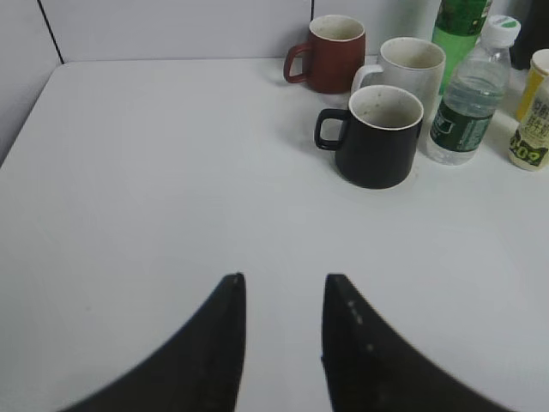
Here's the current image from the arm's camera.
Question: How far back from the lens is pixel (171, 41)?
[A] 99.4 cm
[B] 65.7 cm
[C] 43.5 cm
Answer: B

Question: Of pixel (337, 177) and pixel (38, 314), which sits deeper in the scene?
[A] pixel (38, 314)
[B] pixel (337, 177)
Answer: B

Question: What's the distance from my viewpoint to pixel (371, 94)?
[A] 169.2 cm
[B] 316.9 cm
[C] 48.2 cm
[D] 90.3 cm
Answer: C

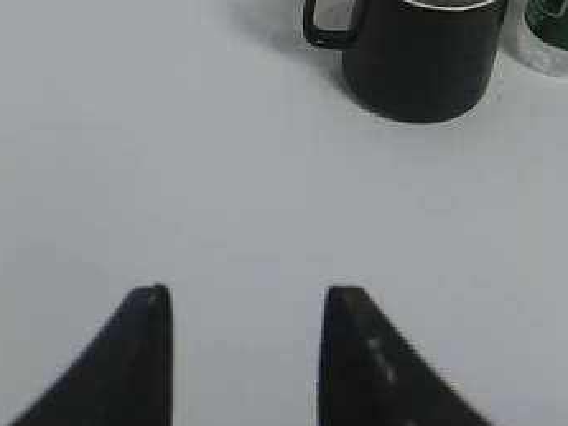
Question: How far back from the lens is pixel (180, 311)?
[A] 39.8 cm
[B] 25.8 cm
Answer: A

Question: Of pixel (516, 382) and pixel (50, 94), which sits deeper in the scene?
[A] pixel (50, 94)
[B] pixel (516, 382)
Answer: A

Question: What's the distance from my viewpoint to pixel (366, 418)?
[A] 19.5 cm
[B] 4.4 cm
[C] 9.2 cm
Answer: C

